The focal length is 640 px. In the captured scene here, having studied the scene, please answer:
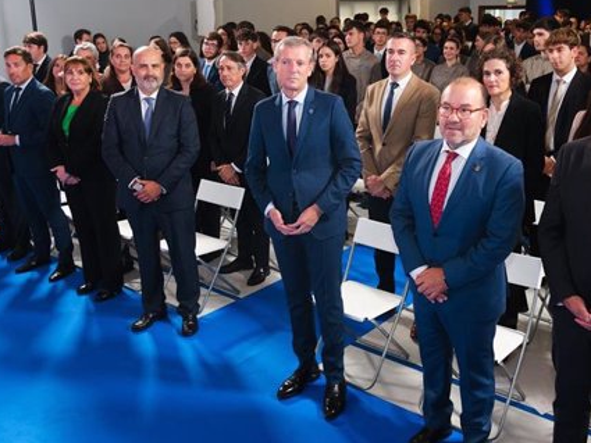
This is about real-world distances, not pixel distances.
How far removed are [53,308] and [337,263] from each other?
2471 mm

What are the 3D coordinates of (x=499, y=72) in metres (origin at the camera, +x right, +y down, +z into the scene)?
(1.21, -0.88, 3.69)

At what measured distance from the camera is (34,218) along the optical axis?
17.2ft

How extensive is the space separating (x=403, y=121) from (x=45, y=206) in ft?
9.45

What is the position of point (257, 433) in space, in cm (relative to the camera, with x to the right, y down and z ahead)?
(-19, 107, 329)

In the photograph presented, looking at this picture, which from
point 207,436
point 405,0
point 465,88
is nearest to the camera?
point 465,88

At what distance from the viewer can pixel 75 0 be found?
29.8ft

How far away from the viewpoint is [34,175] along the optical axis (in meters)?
4.99

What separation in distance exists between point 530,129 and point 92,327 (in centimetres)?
313

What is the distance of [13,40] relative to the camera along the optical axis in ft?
28.1

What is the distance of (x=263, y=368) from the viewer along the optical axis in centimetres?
389

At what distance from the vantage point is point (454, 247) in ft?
8.71

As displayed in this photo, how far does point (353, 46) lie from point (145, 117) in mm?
3875

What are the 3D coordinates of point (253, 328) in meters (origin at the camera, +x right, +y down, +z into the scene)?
(-0.28, 0.72, 4.37)

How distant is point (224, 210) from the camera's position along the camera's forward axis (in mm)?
6344

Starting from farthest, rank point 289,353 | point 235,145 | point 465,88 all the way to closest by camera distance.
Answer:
point 235,145
point 289,353
point 465,88

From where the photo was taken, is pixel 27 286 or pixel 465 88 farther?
pixel 27 286

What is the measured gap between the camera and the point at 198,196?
187 inches

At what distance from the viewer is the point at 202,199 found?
4731 millimetres

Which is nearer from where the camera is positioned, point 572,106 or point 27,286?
point 572,106

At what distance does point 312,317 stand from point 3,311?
2.53 m

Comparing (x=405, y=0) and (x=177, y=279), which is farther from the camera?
(x=405, y=0)

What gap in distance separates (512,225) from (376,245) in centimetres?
131
